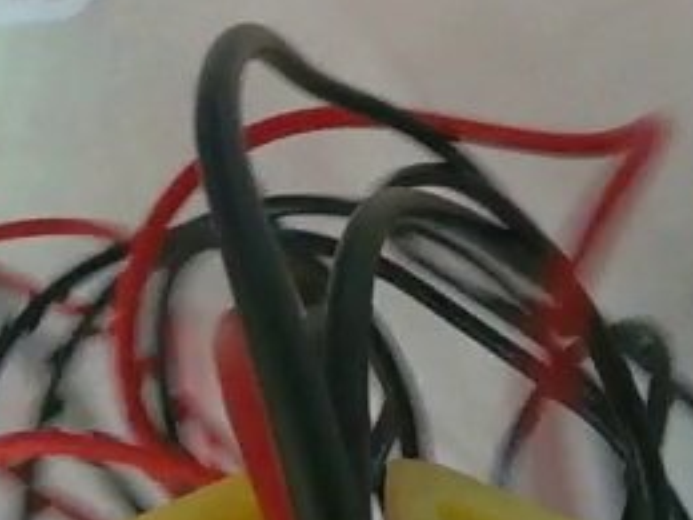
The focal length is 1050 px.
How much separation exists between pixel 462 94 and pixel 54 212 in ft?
0.707

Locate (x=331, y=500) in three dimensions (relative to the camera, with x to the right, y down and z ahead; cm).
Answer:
(-0.1, 1.4, 6.5)

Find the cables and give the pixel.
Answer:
(265, 78)

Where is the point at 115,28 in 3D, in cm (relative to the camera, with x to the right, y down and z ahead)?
(-8.3, -8.4, 37.2)

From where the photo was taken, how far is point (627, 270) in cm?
20.1

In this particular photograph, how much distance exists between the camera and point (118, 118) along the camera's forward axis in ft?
1.198

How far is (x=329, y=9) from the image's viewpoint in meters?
0.276

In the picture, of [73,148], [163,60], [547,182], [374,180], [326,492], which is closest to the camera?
[326,492]

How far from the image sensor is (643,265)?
19.8 centimetres

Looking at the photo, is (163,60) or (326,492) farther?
(163,60)

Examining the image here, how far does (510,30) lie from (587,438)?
0.087 m

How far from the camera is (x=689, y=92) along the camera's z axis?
0.192 meters

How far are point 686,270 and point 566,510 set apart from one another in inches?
2.09

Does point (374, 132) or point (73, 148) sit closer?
point (374, 132)

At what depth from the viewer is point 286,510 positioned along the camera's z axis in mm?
66

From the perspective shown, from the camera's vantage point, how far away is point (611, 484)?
0.201 meters

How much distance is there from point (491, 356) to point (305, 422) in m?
0.163

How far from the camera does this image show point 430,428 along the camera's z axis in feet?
0.784
